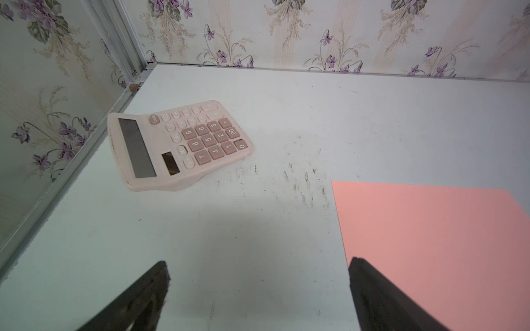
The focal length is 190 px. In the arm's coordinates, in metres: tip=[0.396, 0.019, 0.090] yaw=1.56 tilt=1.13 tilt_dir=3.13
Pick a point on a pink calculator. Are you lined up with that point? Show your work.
Pink calculator: pixel (170, 146)
Where the gripper would land if it went straight down: (261, 288)
Error right in the picture ~ -0.109 m
Error up in the picture ~ 0.132 m
Picture right, in the arm's axes = (cos(yaw), sin(yaw)) = (cos(1.56), sin(1.56)) = (0.011, 1.000)
Picture up, in the arm's axes = (-sin(yaw), cos(yaw)) = (-1.000, 0.011)
Move = error right * picture right + error up * picture up = -0.109 * (0.011, 1.000) + 0.132 * (-1.000, 0.011) = (-0.133, -0.108) m
Goal = tip + move = (0.396, 0.019) + (-0.133, -0.108) = (0.263, -0.089) m
Distance to move = sqrt((-0.133)**2 + (-0.108)**2) = 0.171 m
Lined up (within 0.02 m)? 0.171 >= 0.02, so no
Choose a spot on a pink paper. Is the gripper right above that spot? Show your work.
Pink paper: pixel (446, 239)
Where the gripper would land if it went straight down: (261, 288)
Error right in the picture ~ 0.189 m
Error up in the picture ~ 0.040 m
Picture right, in the arm's axes = (cos(yaw), sin(yaw)) = (cos(1.56), sin(1.56)) = (0.011, 1.000)
Picture up, in the arm's axes = (-sin(yaw), cos(yaw)) = (-1.000, 0.011)
Move = error right * picture right + error up * picture up = 0.189 * (0.011, 1.000) + 0.040 * (-1.000, 0.011) = (-0.038, 0.189) m
Goal = tip + move = (0.396, 0.019) + (-0.038, 0.189) = (0.358, 0.208) m
Distance to move = sqrt((-0.038)**2 + 0.189**2) = 0.193 m
Lined up (within 0.02 m)? 0.193 >= 0.02, so no
